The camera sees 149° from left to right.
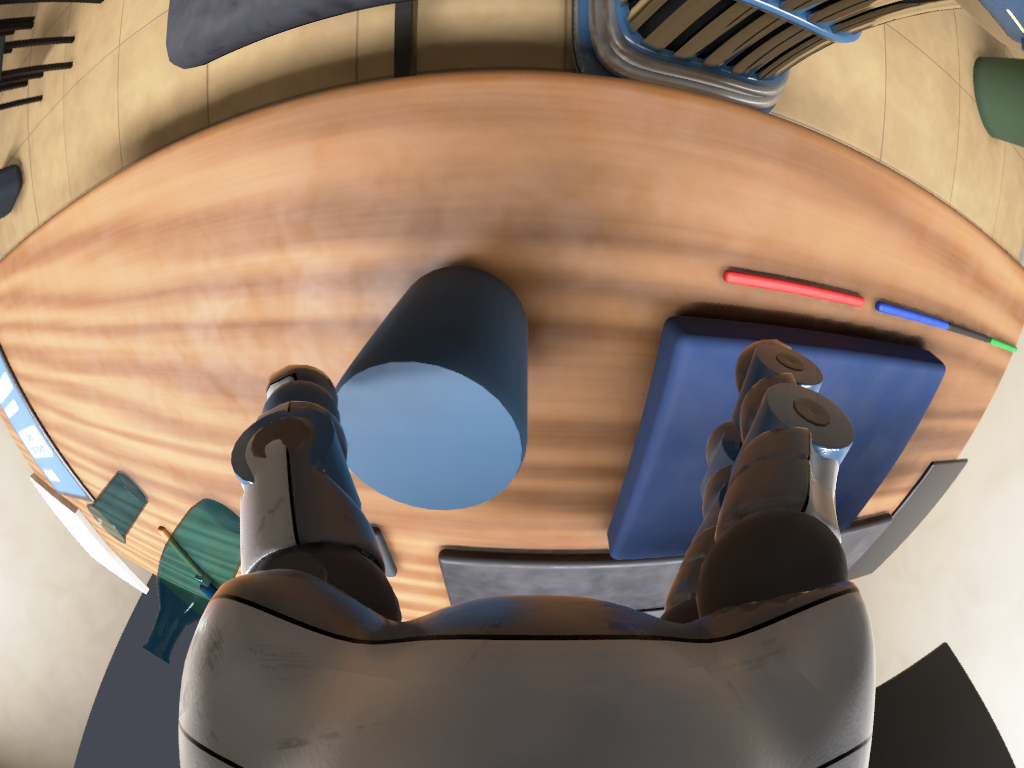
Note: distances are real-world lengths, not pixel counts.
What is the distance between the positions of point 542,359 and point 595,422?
0.208 feet

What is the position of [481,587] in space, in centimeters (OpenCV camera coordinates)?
(-3.3, 21.8, 37.5)

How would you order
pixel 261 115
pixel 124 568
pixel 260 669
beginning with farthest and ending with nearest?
pixel 124 568 → pixel 261 115 → pixel 260 669

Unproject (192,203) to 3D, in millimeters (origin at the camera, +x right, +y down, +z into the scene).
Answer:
(-218, -123, 180)

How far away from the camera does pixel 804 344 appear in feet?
0.630

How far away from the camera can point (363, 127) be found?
0.540ft

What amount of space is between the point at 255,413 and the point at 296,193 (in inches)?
7.44

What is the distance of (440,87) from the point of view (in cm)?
15.4

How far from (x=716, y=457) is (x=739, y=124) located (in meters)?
0.181

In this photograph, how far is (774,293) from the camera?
20.5 centimetres

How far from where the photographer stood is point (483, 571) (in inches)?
13.96

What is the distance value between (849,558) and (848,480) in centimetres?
28.5

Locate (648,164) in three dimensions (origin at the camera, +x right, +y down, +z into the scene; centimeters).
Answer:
(7.2, -11.5, 17.2)

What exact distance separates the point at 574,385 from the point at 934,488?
0.626 metres

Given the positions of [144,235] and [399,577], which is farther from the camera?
[399,577]

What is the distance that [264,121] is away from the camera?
0.514ft

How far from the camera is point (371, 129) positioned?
0.166 meters

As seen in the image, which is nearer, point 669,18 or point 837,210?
point 837,210

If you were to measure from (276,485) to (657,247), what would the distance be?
8.18 inches

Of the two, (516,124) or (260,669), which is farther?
(516,124)

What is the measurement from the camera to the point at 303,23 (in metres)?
0.297

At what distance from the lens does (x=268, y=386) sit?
10.1 centimetres

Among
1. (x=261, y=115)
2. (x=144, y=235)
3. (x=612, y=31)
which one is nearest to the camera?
(x=261, y=115)
